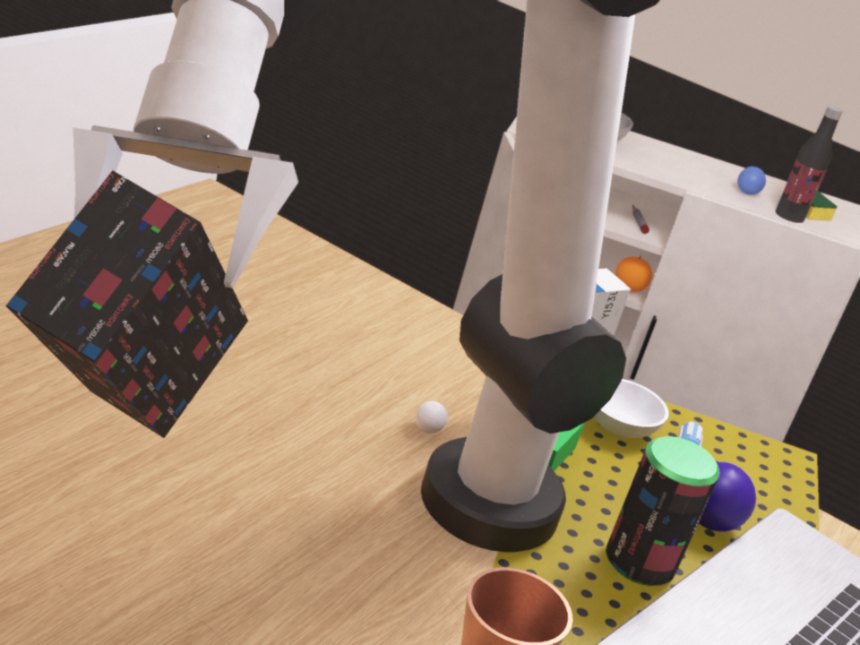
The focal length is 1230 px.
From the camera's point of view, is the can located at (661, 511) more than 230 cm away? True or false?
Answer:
False
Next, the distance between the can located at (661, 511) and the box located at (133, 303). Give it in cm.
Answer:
About 53.1 cm
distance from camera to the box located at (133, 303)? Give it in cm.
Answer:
About 70.7 cm
